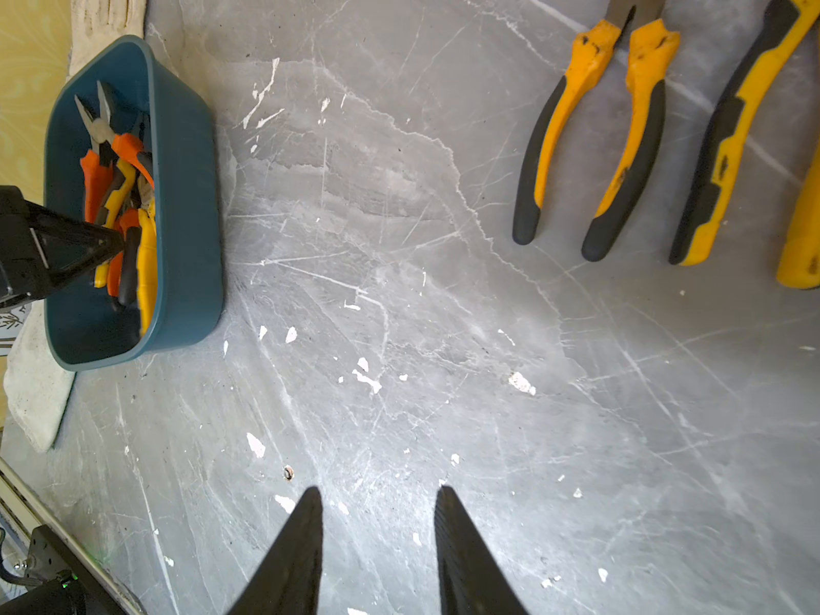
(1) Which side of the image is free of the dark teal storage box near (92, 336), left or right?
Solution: Right.
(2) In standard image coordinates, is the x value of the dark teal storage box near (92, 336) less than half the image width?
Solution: Yes.
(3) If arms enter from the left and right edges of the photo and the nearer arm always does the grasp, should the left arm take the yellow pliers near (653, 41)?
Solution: No.
